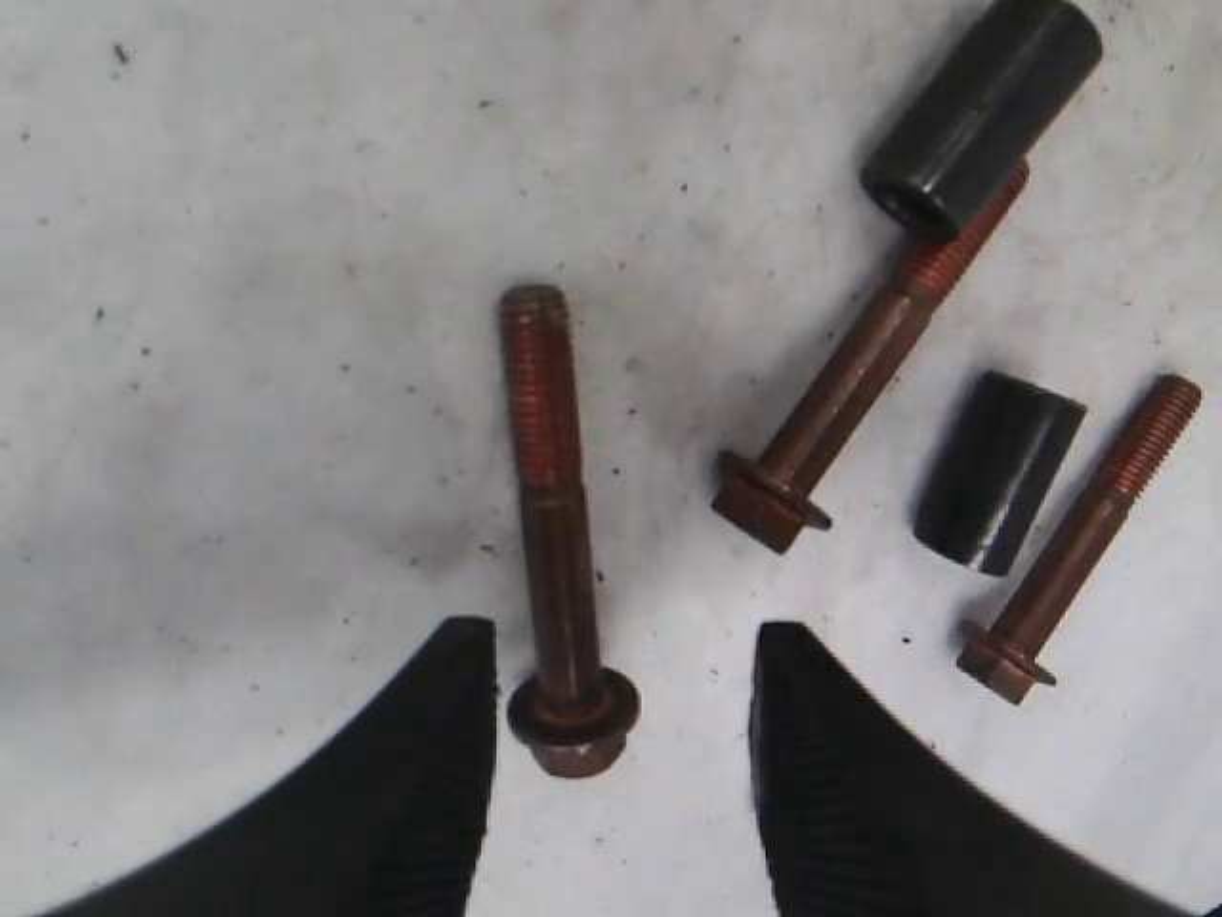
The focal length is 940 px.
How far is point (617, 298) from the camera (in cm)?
13.2
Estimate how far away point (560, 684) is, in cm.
13.8
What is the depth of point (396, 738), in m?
0.09
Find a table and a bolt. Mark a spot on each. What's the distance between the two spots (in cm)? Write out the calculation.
Table: pixel (230, 285), depth ≈ 10.9 cm
Bolt: pixel (554, 516), depth ≈ 13.0 cm
Offset across the image ≈ 4.6 cm
Depth offset = 13.0 − 10.9 = 2.1 cm
Total distance = √(offset across the image² + depth offset²) = √(4.6² + 2.1²) = 5.1 cm
